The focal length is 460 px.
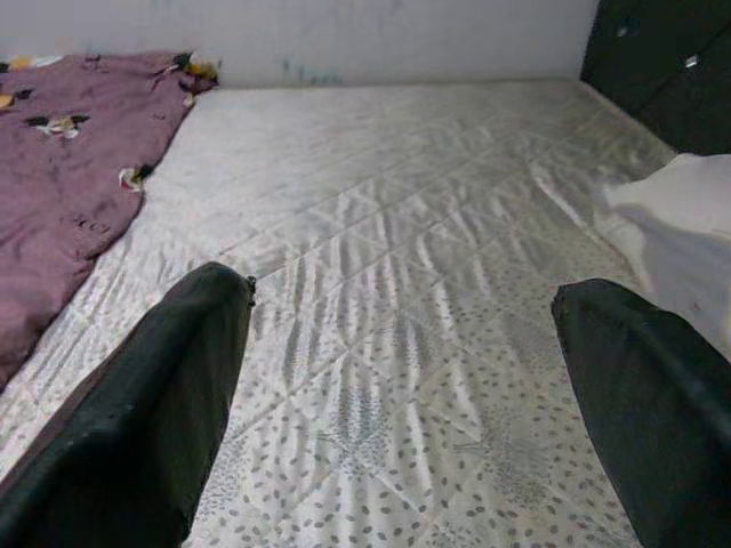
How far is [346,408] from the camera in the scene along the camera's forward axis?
1.716 feet

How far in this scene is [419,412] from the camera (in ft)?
1.701

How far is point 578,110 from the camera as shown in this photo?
117.9 centimetres

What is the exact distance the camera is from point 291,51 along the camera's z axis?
1297mm

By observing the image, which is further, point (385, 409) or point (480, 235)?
point (480, 235)

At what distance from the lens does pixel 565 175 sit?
0.936 meters

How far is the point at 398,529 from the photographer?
1.398 ft

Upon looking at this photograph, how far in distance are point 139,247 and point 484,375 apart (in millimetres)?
570

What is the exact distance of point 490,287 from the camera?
0.681m

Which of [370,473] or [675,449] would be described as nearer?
[675,449]

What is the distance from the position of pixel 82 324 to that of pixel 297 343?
0.964 feet

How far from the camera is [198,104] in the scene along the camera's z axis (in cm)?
123.3

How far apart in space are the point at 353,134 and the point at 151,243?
0.533 metres

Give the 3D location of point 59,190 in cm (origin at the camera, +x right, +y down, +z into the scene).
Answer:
(-56.5, -14.9, 85.6)

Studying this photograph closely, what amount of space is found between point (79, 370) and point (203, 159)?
55.7 centimetres

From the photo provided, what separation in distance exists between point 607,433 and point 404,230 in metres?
0.712

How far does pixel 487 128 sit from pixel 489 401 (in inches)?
30.08

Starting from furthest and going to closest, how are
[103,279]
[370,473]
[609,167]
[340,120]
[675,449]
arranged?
[340,120] > [609,167] > [103,279] > [370,473] > [675,449]

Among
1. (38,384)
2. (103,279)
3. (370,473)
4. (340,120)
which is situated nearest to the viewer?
(370,473)

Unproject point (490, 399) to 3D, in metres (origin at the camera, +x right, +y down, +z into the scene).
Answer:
(0.141, 0.146, 0.532)

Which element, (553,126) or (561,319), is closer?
(561,319)

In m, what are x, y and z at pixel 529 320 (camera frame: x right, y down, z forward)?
(0.219, 0.067, 0.630)

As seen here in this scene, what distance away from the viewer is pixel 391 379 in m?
0.553
